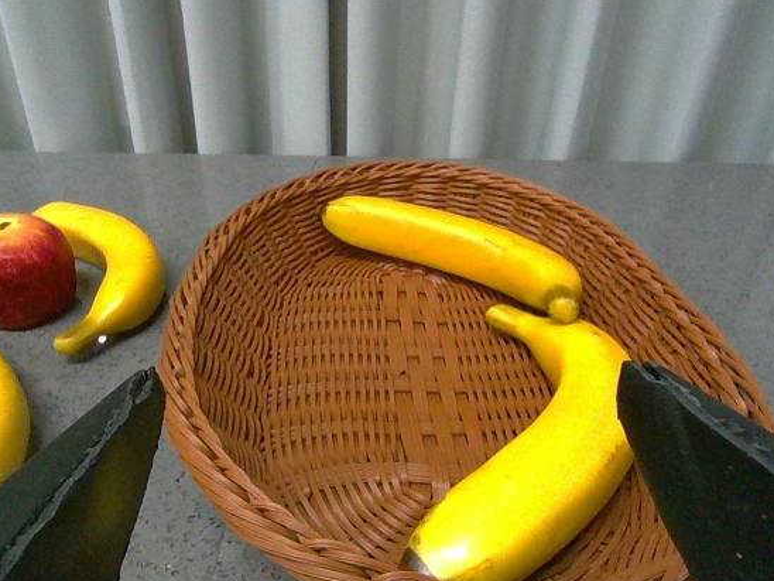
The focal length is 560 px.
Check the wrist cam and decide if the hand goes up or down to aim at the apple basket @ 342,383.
down
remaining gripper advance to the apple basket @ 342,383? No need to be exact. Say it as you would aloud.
fifteen centimetres
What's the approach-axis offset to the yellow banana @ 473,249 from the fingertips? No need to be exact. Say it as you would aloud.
twenty-four centimetres
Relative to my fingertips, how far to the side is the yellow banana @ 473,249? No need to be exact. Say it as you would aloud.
eight centimetres to the right
